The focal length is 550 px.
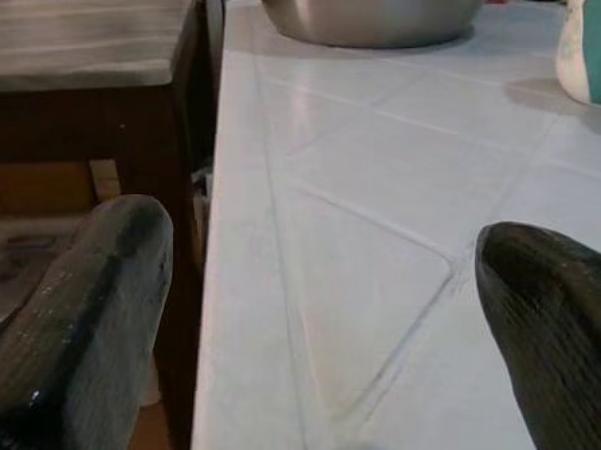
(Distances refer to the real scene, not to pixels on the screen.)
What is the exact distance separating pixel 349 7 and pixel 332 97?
0.440 ft

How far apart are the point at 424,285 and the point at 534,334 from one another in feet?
0.375

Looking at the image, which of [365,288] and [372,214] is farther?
[372,214]

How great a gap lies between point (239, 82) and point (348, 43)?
0.434 feet

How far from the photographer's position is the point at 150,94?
46.7cm

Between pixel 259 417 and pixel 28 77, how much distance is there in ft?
1.313

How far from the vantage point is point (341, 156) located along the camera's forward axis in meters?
0.292

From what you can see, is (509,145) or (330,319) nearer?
(330,319)

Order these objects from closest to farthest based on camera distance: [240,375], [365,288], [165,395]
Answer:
1. [240,375]
2. [365,288]
3. [165,395]

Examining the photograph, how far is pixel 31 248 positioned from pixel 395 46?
2.667ft

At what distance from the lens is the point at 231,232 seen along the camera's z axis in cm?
22.8

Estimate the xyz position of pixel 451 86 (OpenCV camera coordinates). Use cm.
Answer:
(11.0, -10.2, 39.4)

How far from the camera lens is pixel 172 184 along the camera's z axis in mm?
536

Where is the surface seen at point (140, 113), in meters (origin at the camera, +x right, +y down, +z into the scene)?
(-0.144, -0.101, 0.480)

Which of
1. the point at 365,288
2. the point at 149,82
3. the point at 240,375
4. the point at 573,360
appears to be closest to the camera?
the point at 573,360

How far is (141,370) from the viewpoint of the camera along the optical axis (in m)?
0.086

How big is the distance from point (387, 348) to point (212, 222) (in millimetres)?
101

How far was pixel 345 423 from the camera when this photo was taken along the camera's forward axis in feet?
0.482

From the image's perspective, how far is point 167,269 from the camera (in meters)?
0.101

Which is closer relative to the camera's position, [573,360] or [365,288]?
[573,360]

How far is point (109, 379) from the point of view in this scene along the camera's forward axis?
0.069 meters

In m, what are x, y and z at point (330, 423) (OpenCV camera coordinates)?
(0.008, 0.053, 0.147)

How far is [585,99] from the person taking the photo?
14.00 inches
